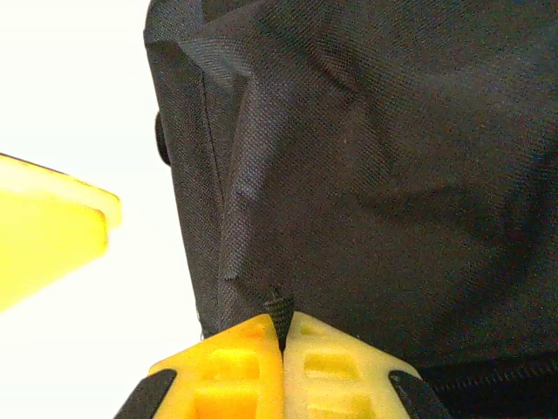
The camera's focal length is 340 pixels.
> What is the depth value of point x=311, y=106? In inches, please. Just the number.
5.3
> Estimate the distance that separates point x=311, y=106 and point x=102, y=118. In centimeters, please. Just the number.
21.0
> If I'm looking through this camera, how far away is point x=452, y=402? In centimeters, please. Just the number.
12.1
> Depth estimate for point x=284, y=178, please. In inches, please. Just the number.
5.5
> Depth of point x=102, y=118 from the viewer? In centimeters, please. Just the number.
27.4
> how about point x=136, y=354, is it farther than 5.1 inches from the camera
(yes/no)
Yes
